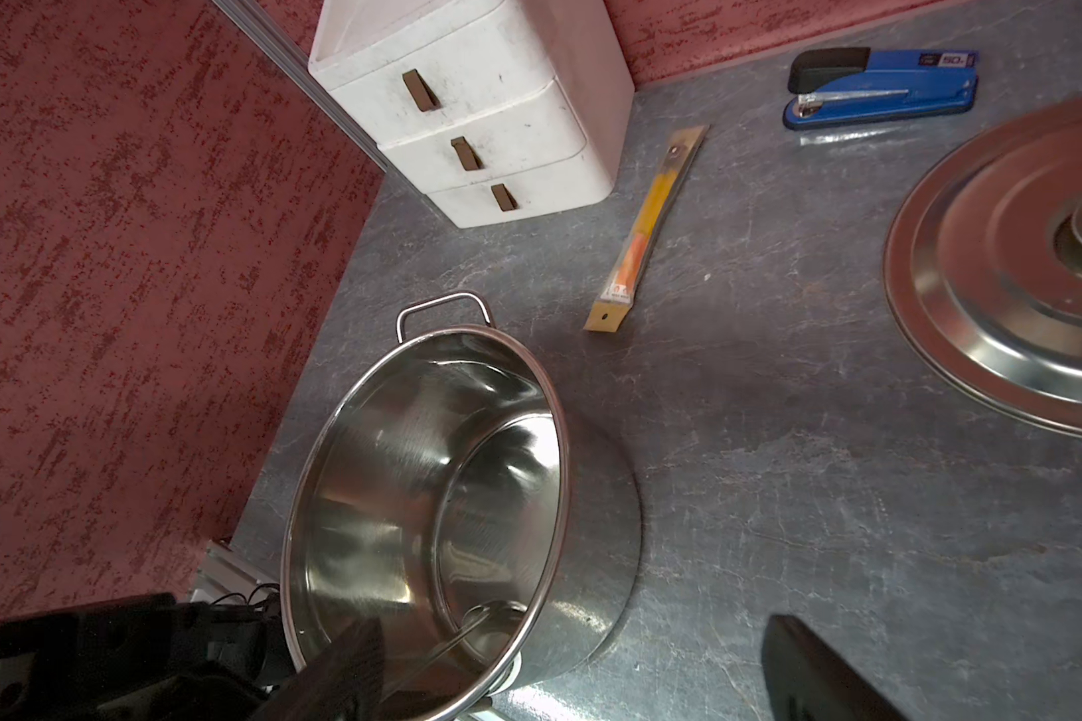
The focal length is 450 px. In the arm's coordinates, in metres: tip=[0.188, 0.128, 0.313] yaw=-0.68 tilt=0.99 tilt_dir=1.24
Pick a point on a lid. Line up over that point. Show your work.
Lid: pixel (1063, 327)
Going straight down, the gripper lands at: (752, 626)
Error right in the picture ≈ 0.231 m
Error up in the picture ≈ 0.173 m
Picture right, in the arm's axes = (cos(yaw), sin(yaw)) = (cos(-0.68), sin(-0.68)) = (0.778, -0.629)
Picture up, in the arm's axes = (-sin(yaw), cos(yaw)) = (0.629, 0.778)
Move = error right · picture right + error up · picture up = 0.231 · (0.778, -0.629) + 0.173 · (0.629, 0.778) = (0.289, -0.011) m
Target = tip + move = (0.188, 0.128) + (0.289, -0.011) = (0.477, 0.117) m
Distance to move = √(0.289² + (-0.011)²) = 0.289 m
Lined up to begin with (within 0.02 m)? 0.289 ≥ 0.02, so no
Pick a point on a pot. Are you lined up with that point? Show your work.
Pot: pixel (466, 504)
Going straight down, the gripper lands at: (752, 626)
Error right in the picture ≈ -0.274 m
Error up in the picture ≈ 0.109 m
Picture right, in the arm's axes = (cos(yaw), sin(yaw)) = (cos(-0.68), sin(-0.68)) = (0.778, -0.629)
Picture up, in the arm's axes = (-sin(yaw), cos(yaw)) = (0.629, 0.778)
Move = error right · picture right + error up · picture up = -0.274 · (0.778, -0.629) + 0.109 · (0.629, 0.778) = (-0.145, 0.257) m
Target = tip + move = (0.188, 0.128) + (-0.145, 0.257) = (0.043, 0.385) m
Distance to move = √((-0.145)² + 0.257²) = 0.295 m
Lined up (within 0.02 m)? 0.295 ≥ 0.02, so no
